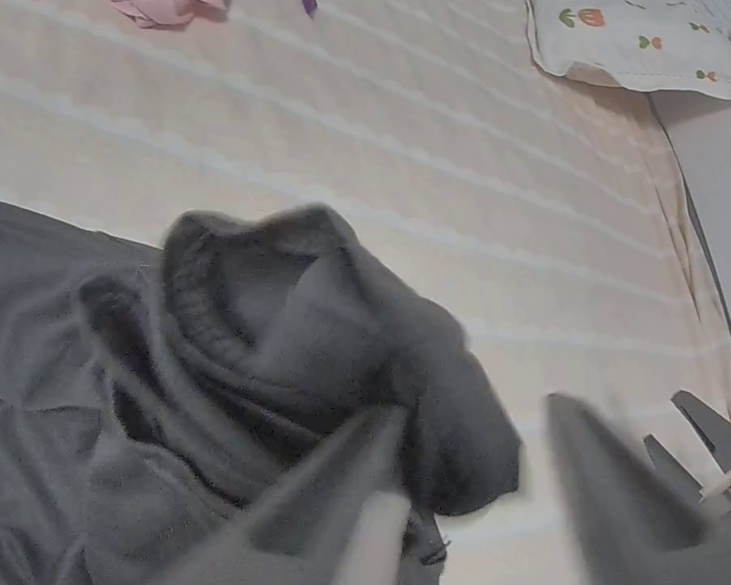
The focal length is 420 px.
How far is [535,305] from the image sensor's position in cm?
37.7

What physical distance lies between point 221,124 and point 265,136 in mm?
35

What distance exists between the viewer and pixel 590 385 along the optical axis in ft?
1.217

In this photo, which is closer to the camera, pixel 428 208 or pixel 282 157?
pixel 282 157

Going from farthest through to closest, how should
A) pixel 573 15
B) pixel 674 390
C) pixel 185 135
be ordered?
1. pixel 573 15
2. pixel 674 390
3. pixel 185 135

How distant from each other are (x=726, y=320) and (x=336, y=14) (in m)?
0.711

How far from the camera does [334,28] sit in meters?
0.383

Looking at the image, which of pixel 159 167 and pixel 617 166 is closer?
pixel 159 167

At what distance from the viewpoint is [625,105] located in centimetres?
63.2

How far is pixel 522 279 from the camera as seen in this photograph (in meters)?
0.382

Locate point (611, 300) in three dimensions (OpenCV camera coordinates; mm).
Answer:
(276, 19, 429)

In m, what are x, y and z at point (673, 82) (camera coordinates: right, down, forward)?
(0.494, -0.328, 0.500)

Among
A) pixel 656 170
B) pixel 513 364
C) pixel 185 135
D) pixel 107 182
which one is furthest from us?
pixel 656 170

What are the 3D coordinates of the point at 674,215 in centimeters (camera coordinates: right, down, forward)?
(50.3, -10.8, 56.1)

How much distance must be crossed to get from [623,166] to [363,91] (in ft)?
1.486

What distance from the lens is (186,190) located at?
10.96 inches

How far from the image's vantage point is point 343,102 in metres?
0.357

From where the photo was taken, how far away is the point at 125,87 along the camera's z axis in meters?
0.276

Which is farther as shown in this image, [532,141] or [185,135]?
[532,141]

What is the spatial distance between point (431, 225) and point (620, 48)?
49.3cm

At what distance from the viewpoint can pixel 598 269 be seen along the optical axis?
0.435 meters

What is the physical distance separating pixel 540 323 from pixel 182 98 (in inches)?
14.11

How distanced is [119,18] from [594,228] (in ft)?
1.768
